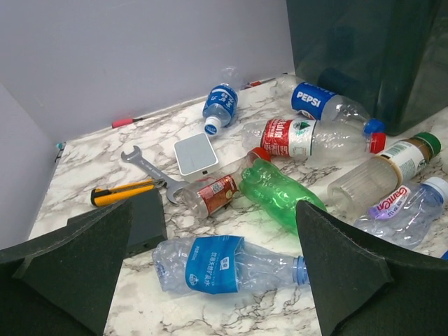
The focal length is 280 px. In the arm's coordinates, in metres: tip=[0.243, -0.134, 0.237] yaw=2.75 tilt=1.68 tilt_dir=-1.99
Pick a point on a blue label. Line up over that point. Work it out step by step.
Blue label: at (211, 271)
Where the gripper would land: (263, 332)
Gap right in the image ≈ -0.052 m
Gap up in the image ≈ 0.057 m
Image right, in the arm's axes = (cos(yaw), sin(yaw)) = (cos(2.75), sin(2.75)) = (-0.924, 0.382)
Image up, in the arm's axes = (-sin(yaw), cos(yaw)) = (-0.382, -0.924)
Move = gap right × image right + gap up × image up = -0.052 × (-0.924, 0.382) + 0.057 × (-0.382, -0.924) = (0.026, -0.073) m
Target = tip + move = (0.243, -0.134) + (0.026, -0.073) = (0.269, -0.207) m
Distance to move = √(0.026² + (-0.073)²) = 0.077 m
Lined up already (within 0.02 m)? 0.077 ≥ 0.02, so no
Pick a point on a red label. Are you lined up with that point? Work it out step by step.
Red label: at (276, 136)
Where the gripper would land: (263, 332)
Gap right in the image ≈ 0.054 m
Gap up in the image ≈ 0.271 m
Image right, in the arm's axes = (cos(yaw), sin(yaw)) = (cos(2.75), sin(2.75)) = (-0.924, 0.382)
Image up, in the arm's axes = (-sin(yaw), cos(yaw)) = (-0.382, -0.924)
Move = gap right × image right + gap up × image up = 0.054 × (-0.924, 0.382) + 0.271 × (-0.382, -0.924) = (-0.153, -0.230) m
Target = tip + move = (0.243, -0.134) + (-0.153, -0.230) = (0.090, -0.364) m
Distance to move = √((-0.153)² + (-0.230)²) = 0.276 m
Lined up (within 0.02 m)? 0.276 ≥ 0.02, so no
